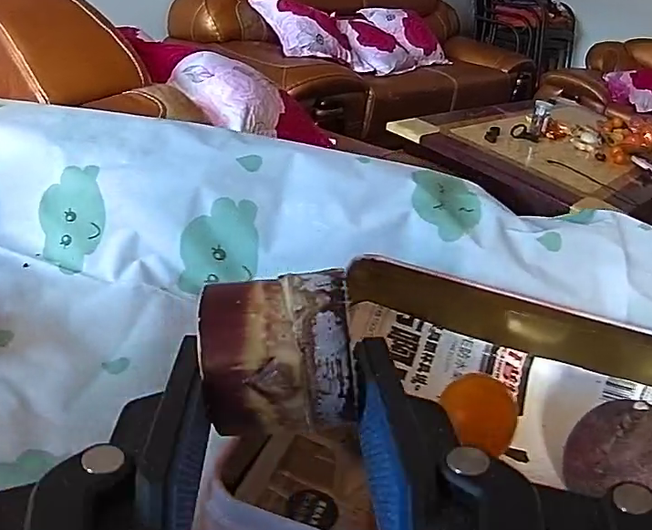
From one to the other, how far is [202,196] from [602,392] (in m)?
0.234

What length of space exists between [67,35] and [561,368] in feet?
3.925

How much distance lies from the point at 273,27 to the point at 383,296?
230.7 cm

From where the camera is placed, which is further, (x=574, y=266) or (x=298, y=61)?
(x=298, y=61)

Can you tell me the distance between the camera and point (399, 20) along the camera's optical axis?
9.469 feet

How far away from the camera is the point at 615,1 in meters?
3.493

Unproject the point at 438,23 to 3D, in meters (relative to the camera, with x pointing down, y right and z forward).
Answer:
(-1.554, 0.757, 3.367)

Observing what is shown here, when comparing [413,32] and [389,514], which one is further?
[413,32]

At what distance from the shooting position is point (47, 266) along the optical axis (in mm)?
293

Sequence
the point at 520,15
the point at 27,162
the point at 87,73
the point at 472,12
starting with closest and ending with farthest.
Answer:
1. the point at 27,162
2. the point at 87,73
3. the point at 520,15
4. the point at 472,12

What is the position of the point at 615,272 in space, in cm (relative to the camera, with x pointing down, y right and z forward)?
(0.7, 15.6, 27.4)

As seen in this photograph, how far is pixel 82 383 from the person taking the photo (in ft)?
0.734

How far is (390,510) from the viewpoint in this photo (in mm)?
82

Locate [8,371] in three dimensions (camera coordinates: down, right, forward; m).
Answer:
(0.051, -0.141, 0.220)

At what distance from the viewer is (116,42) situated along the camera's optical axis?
112.7cm

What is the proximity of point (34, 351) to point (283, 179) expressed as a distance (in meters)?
0.158

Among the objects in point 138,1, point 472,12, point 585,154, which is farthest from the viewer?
point 472,12

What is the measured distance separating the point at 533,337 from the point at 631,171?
1708mm

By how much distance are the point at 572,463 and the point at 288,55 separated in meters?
2.228

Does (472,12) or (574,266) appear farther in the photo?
(472,12)

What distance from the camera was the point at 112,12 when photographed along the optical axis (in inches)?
89.11

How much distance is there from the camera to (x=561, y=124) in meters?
1.926

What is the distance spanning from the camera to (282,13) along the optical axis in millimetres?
2308
